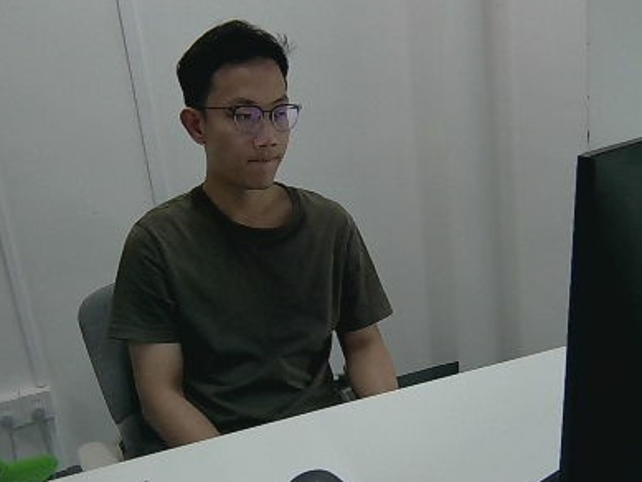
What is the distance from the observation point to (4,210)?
2.058 metres

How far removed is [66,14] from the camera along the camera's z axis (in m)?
2.024

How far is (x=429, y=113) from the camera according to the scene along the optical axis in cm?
235.1

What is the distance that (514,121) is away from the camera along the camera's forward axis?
6.721ft

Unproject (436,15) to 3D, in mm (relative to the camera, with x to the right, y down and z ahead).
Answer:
(334, -650, 2235)

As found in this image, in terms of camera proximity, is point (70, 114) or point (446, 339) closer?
point (70, 114)

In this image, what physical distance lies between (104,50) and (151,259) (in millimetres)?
992

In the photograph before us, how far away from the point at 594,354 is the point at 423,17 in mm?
1949

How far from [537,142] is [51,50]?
1.286m

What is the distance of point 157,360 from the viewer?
129.4cm

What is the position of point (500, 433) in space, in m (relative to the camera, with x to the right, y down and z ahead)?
(0.237, 0.254, 0.994)

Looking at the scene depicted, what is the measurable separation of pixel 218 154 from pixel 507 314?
1.229 metres

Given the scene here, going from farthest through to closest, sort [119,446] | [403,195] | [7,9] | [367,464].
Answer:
[403,195] → [7,9] → [119,446] → [367,464]

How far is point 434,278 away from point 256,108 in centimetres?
138.7

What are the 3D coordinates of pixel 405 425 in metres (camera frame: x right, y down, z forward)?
(0.116, 0.254, 1.041)

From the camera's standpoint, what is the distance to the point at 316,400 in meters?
1.368

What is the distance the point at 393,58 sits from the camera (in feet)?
7.666

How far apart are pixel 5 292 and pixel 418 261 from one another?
49.54 inches

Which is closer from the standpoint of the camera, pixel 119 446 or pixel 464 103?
pixel 119 446

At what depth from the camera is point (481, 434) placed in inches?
39.16

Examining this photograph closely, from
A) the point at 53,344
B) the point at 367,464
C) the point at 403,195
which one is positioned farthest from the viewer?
the point at 403,195

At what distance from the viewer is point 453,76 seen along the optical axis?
6.765 ft

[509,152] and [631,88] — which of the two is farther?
[509,152]
